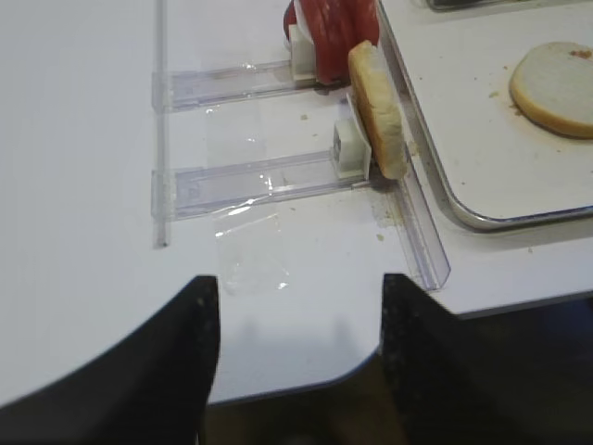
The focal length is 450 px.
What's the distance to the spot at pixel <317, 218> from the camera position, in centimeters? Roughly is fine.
32 centimeters
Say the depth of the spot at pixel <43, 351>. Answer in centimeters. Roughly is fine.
28 centimeters
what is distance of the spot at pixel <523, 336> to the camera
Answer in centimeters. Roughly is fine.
29 centimeters
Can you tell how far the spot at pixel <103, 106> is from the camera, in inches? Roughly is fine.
15 inches
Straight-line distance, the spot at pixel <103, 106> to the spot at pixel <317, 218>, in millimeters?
207 millimeters
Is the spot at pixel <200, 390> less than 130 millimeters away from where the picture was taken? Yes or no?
Yes
